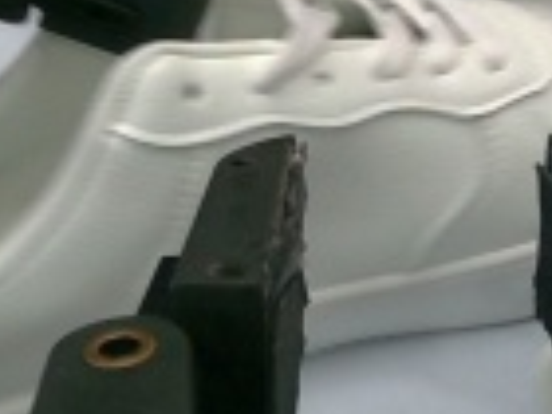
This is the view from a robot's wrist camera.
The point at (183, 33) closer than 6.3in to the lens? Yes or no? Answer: no
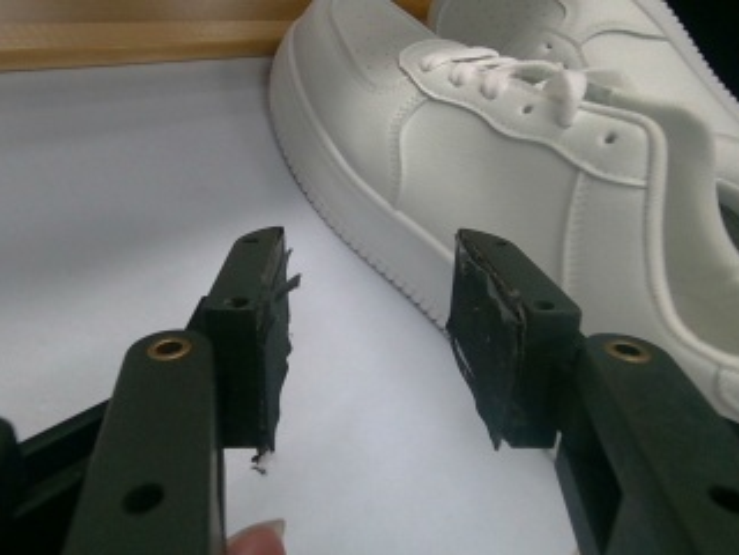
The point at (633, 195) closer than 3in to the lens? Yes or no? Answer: no
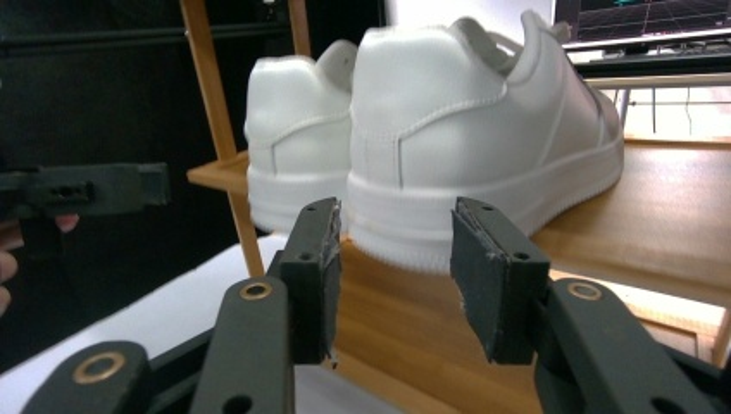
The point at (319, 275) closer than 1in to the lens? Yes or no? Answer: no
